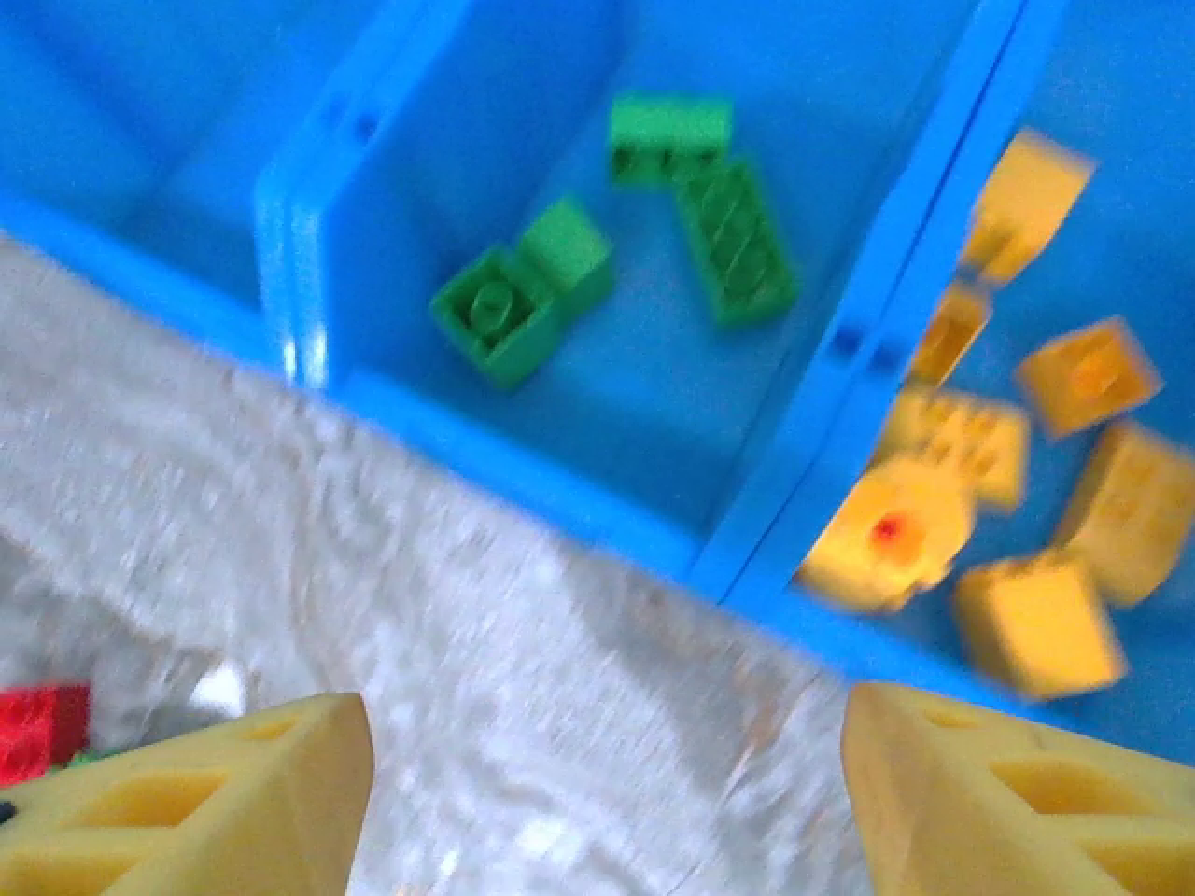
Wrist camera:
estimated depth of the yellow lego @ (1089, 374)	26.9 cm
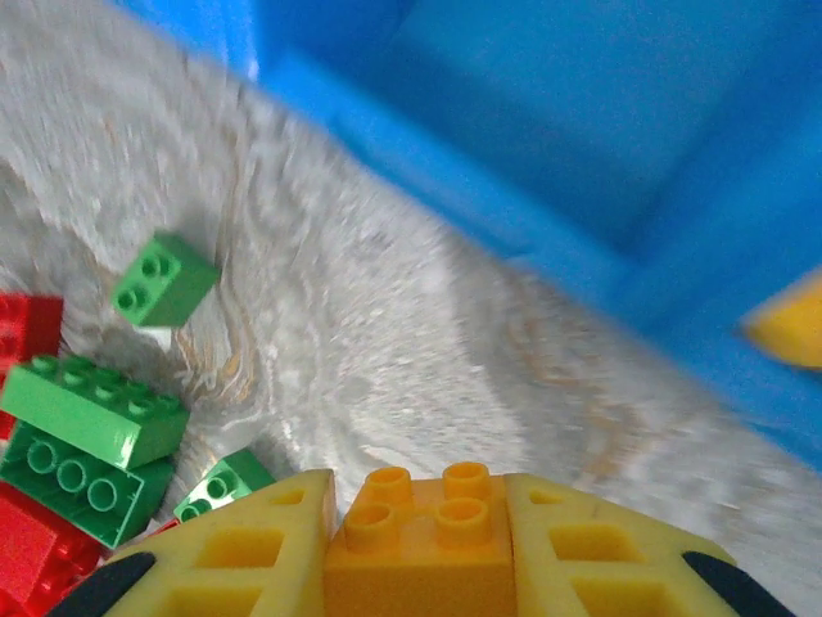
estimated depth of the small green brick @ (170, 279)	19.4 cm
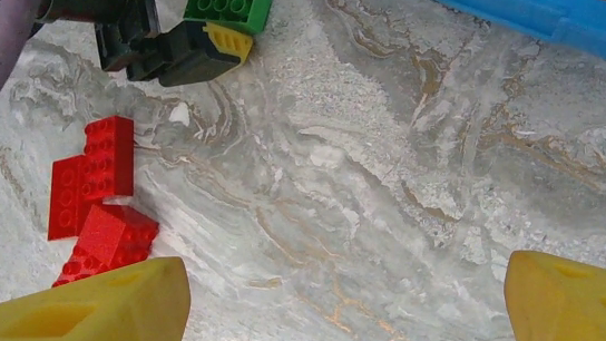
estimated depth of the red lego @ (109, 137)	34.5 cm
